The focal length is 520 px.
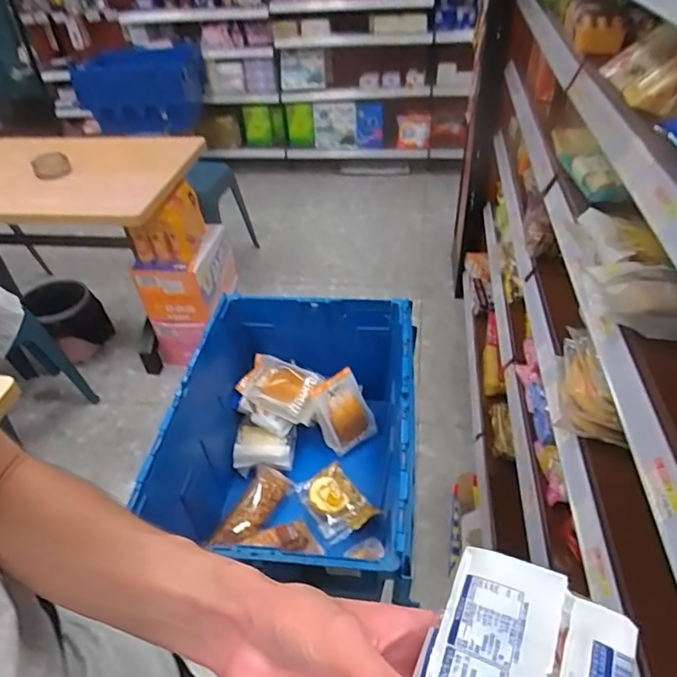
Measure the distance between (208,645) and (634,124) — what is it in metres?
0.752

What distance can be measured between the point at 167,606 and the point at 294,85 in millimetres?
2739

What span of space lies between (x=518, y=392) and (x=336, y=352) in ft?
1.535

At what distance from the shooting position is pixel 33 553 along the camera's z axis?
351 mm

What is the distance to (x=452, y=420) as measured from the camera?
1605 millimetres

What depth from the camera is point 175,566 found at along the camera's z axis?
12.57 inches

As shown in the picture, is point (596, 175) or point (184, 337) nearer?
point (596, 175)

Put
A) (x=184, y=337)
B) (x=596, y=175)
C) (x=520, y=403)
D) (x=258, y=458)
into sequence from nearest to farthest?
(x=596, y=175)
(x=258, y=458)
(x=520, y=403)
(x=184, y=337)

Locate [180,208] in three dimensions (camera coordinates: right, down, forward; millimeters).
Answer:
(-522, -429, 1717)

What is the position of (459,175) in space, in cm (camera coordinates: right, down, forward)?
(59.7, -80.3, 255.9)

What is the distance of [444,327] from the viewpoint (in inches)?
80.01

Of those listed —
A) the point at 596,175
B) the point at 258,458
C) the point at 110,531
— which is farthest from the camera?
the point at 258,458

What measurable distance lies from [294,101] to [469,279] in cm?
147.3

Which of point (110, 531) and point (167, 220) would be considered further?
point (167, 220)

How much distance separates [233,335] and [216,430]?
0.686ft

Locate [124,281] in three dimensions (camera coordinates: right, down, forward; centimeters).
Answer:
(-91.3, -24.5, 221.8)

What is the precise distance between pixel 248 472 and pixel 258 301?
1.174ft

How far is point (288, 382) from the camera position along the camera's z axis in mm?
1111

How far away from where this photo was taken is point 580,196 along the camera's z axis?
0.958 meters

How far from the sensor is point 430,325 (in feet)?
6.834

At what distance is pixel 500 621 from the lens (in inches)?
9.62

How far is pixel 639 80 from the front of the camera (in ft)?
2.473
